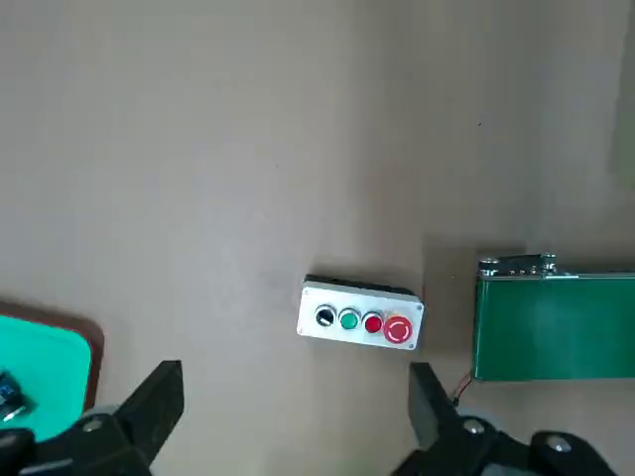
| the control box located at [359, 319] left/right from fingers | Right by 5.8 cm |
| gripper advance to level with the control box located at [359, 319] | 36.4 cm |
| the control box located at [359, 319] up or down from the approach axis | Down |
